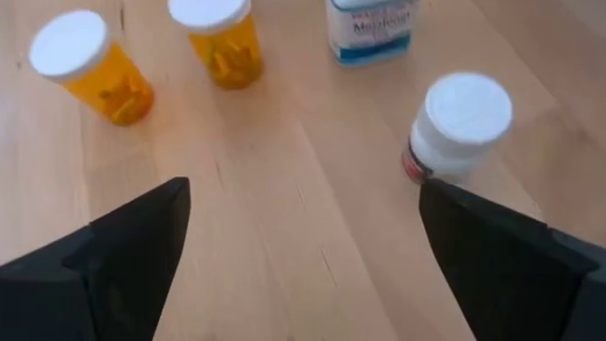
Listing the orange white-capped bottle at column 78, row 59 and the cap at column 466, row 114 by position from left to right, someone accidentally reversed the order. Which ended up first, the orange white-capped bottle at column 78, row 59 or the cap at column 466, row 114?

the cap

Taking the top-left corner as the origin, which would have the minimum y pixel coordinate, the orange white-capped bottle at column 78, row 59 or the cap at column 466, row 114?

the orange white-capped bottle

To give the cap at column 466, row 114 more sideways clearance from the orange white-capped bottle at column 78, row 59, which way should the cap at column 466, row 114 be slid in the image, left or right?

right

